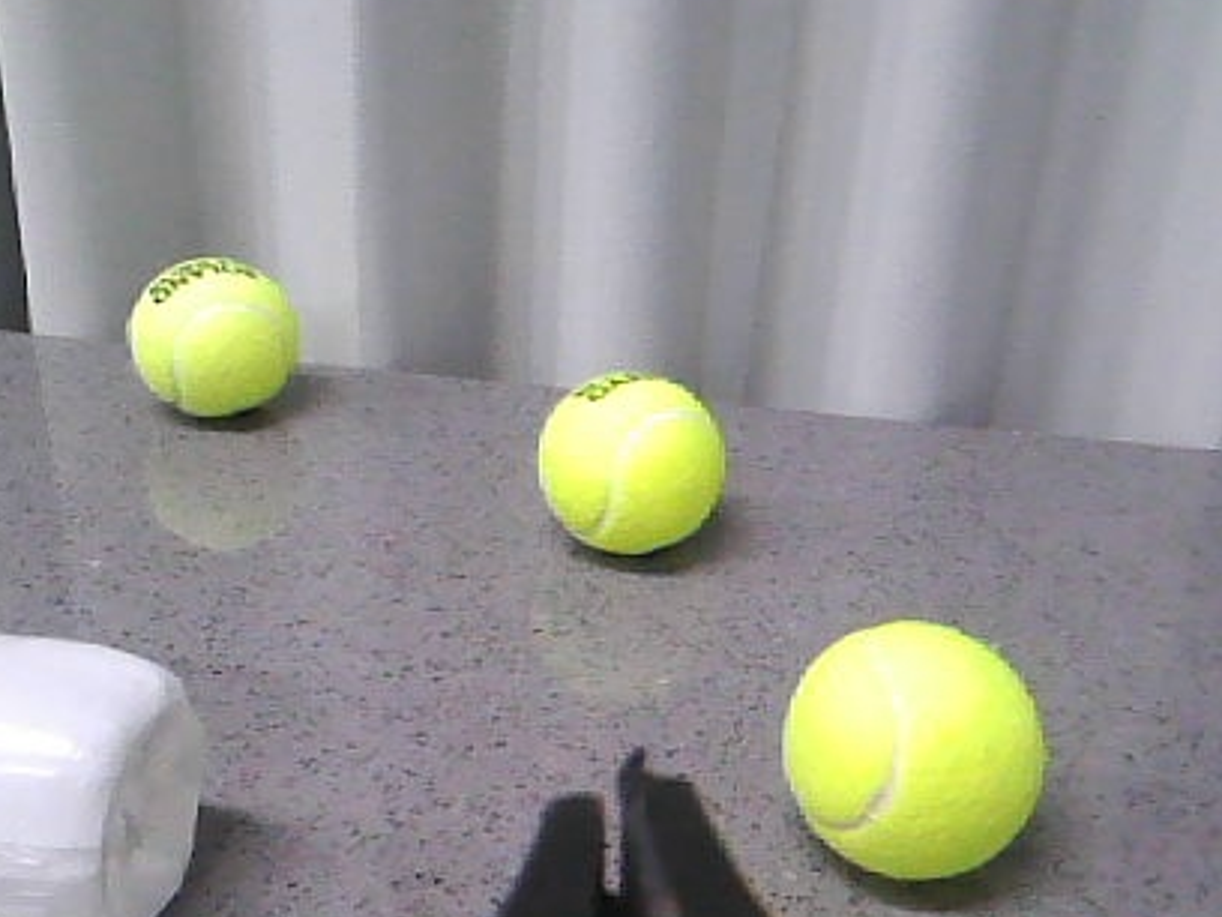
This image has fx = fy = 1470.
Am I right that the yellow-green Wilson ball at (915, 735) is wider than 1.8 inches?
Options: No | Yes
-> Yes
